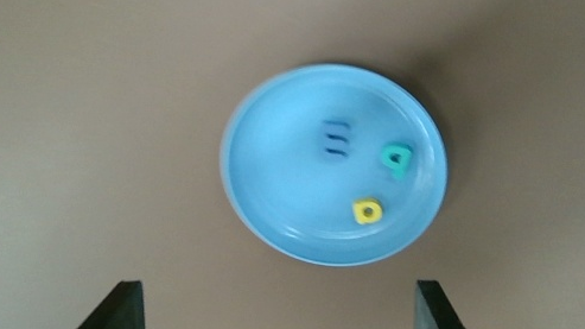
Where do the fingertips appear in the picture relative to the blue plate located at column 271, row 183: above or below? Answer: below
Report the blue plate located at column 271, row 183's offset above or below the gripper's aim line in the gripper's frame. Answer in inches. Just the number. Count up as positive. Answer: -1.0
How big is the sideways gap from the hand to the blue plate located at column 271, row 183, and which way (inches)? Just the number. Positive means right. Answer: -1.0
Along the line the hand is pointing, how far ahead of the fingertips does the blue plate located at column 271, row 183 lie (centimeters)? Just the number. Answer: 26.9
